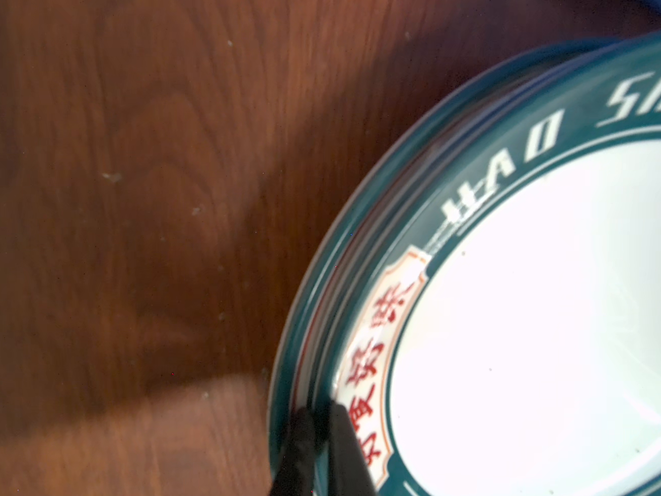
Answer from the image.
Relative to the TCP, is the lettered plate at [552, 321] off to the right?
A) No
B) Yes
Answer: B
how much further forward from fingertips to the lettered plate
A) 2.1 inches
B) 1.1 inches
C) 0.6 inches
D) 0.3 inches
Answer: B
